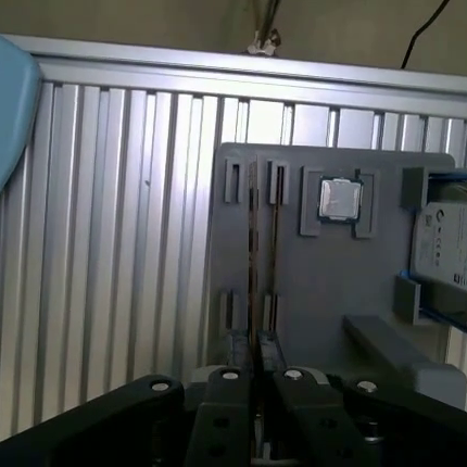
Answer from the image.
the small square silver processor chip near (341, 194) depth (from camera): 35.3 cm
width of the small square silver processor chip near (341, 194): 3.3 cm
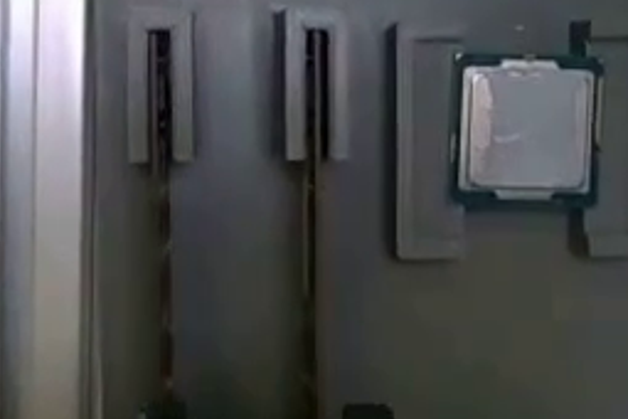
the small square silver processor chip near (528, 109) depth (from camera): 23.1 cm
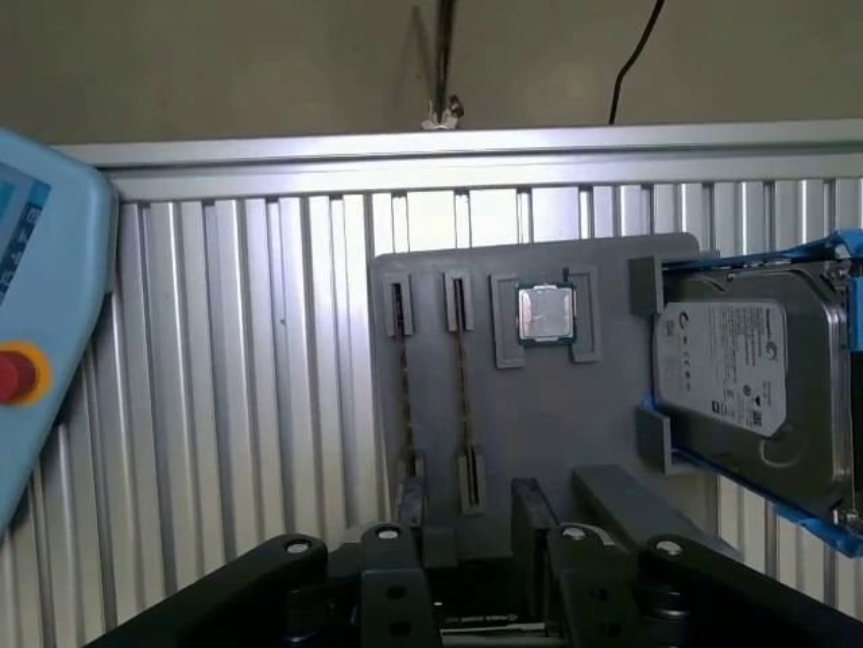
the small square chip near (546, 304) depth (from camera): 31.8 cm
